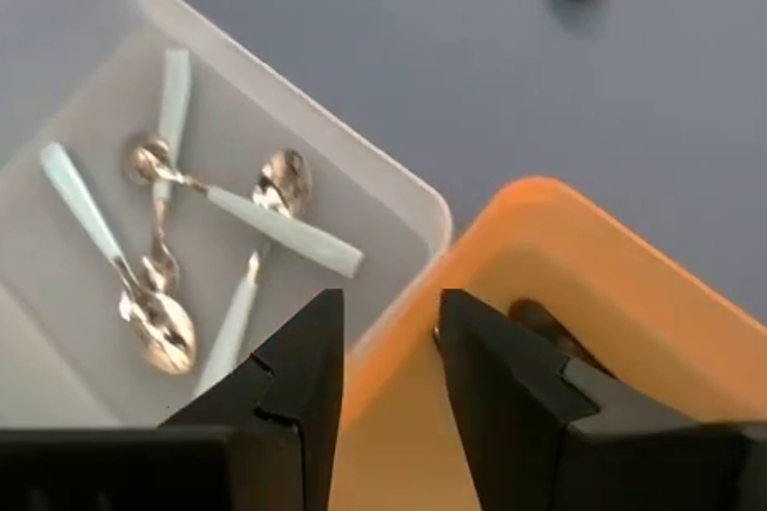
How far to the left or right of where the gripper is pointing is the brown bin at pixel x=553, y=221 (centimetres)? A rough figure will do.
7 centimeters right.

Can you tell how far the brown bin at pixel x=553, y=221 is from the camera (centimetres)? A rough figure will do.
I'd estimate 22 centimeters.

